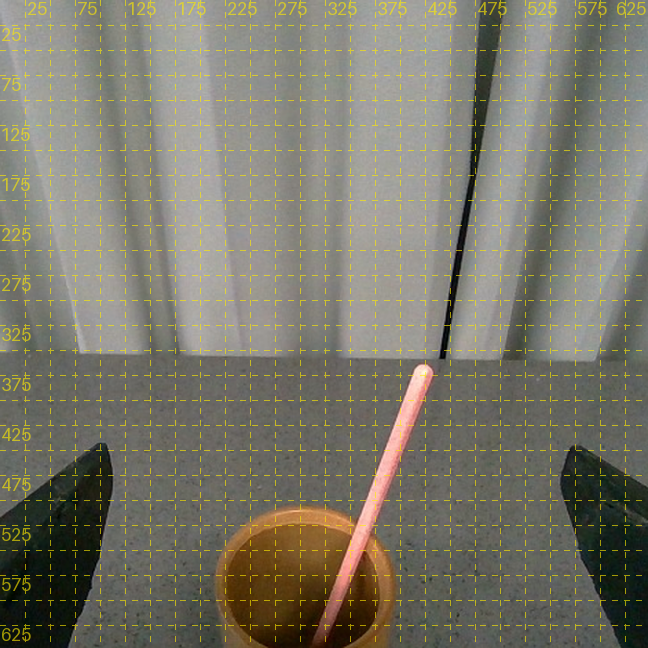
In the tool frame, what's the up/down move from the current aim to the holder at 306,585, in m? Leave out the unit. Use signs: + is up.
-0.201
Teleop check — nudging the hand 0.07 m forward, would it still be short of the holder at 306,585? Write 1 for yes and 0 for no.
1
